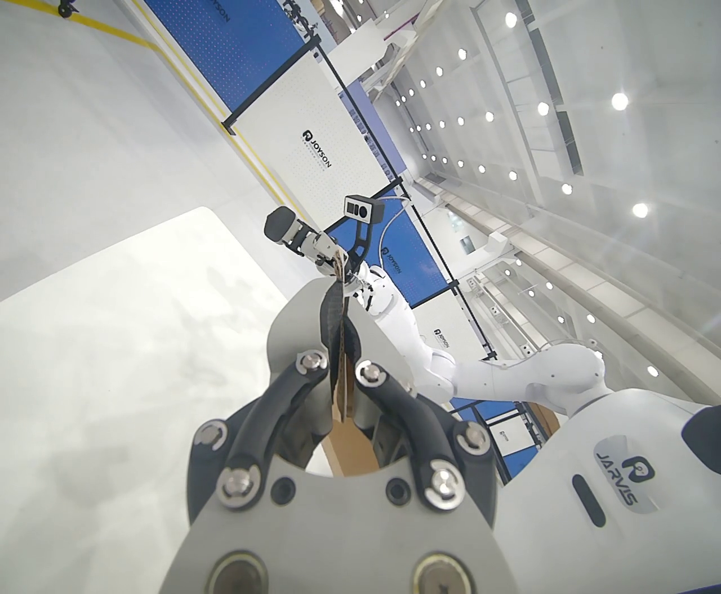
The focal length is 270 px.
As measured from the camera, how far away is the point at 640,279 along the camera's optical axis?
3685 millimetres

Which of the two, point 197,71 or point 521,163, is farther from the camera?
point 521,163

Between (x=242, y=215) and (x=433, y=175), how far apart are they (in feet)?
21.46

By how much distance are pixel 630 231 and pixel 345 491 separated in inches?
211.81

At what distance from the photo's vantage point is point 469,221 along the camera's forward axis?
6213mm

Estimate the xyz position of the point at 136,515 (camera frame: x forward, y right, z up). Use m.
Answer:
(0.246, -0.206, -0.212)

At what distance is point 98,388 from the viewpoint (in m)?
0.27

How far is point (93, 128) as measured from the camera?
1.21m

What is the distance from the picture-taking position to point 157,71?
2.00m

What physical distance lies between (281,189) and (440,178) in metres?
5.65

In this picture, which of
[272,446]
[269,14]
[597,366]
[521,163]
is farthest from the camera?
[521,163]

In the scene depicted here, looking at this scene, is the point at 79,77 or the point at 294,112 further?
the point at 294,112

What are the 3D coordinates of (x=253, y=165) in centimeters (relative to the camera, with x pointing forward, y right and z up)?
(266.6, -91.9, 137.1)

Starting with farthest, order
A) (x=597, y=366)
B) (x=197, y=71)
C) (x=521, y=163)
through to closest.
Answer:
(x=521, y=163) → (x=197, y=71) → (x=597, y=366)

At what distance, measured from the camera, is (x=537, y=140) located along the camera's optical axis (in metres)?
4.15

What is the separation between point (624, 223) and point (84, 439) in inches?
215.02

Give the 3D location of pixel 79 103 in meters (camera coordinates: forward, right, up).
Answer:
(1.188, -1.309, 0.981)

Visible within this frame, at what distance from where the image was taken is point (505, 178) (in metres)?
5.49

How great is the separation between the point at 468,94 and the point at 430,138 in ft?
5.58

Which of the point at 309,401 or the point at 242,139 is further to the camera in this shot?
the point at 242,139

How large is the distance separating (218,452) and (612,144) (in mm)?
4966

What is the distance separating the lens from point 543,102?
12.013ft

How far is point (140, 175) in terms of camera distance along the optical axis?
1346mm
